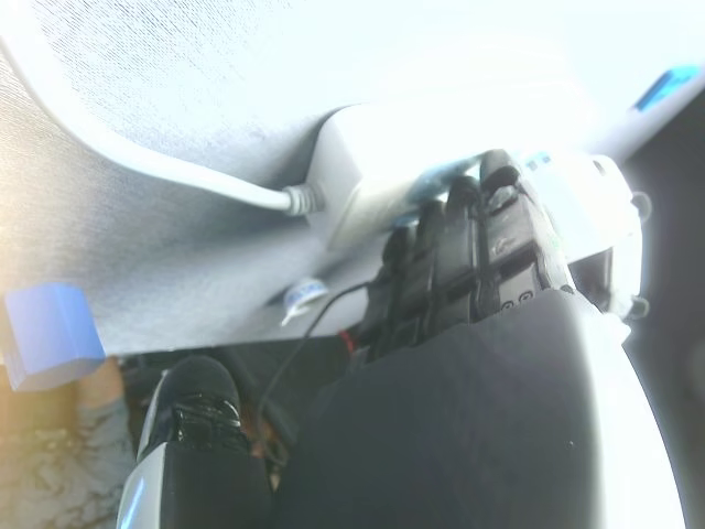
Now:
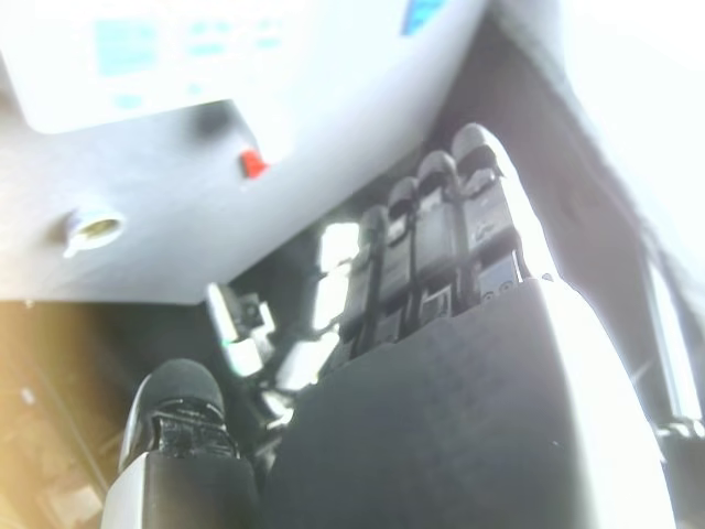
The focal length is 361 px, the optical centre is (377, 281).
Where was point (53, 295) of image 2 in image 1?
[250, 339]
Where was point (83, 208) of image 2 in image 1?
[303, 281]
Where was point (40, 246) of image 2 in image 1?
[263, 307]
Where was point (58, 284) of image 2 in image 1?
[257, 331]
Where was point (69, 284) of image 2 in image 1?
[264, 330]
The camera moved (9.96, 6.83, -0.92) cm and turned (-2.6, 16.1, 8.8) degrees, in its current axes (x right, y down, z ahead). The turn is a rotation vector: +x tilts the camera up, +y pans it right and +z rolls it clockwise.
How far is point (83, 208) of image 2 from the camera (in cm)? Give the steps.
Same point in image 1: (303, 281)
Lens distortion: small
Corrected for the turn = (303, 281) rotated by (2.6, -16.1, -8.8) degrees = (188, 285)
Disparity in x = 188 - 83 = 105 px
Pixels from centre = 188 - 377 = -189 px
Depth = (focal length × move right - pixels from centre × move ahead) / disparity = (361 × 9.96 - (-189) × (-0.92)) / 105 = (3595.56 - 173.88) / 105 = 3421.68 / 105 = 32.6 cm
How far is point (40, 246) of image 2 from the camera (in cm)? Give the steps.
Same point in image 1: (263, 307)
Lens distortion: small
Corrected for the turn = (263, 307) rotated by (2.6, -16.1, -8.8) degrees = (143, 321)
Disparity in x = 143 - 40 = 103 px
Pixels from centre = 143 - 377 = -234 px
Depth = (focal length × move right - pixels from centre × move ahead) / disparity = (361 × 9.96 - (-234) × (-0.92)) / 103 = (3595.56 - 215.28) / 103 = 3380.28 / 103 = 32.8 cm
